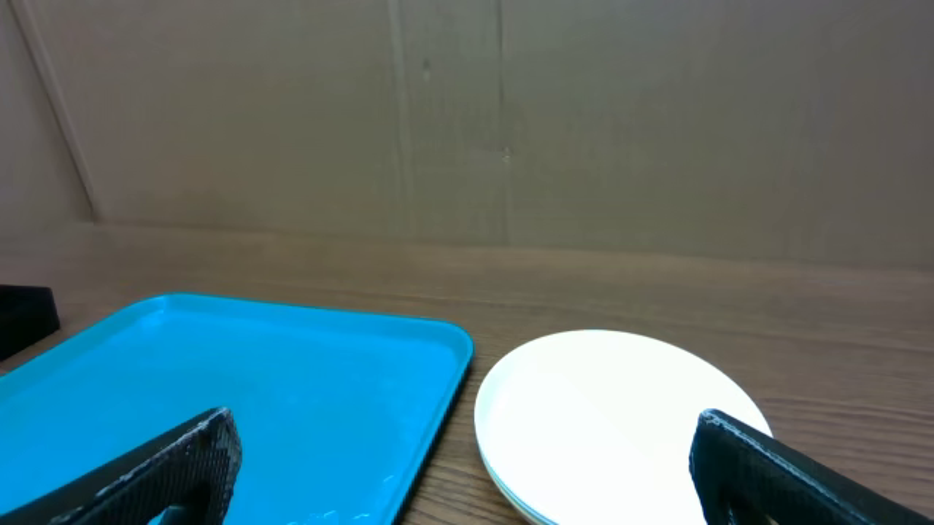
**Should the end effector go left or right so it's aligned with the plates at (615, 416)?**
Right.

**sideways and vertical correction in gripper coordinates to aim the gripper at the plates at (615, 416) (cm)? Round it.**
Go 11cm right and 17cm down.

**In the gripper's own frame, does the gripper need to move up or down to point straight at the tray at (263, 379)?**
Go down.

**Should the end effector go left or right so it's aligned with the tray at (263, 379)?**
Left.

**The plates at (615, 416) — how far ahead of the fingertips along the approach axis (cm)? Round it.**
Close to 19cm.

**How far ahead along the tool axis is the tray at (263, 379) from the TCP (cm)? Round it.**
26cm along the approach axis.

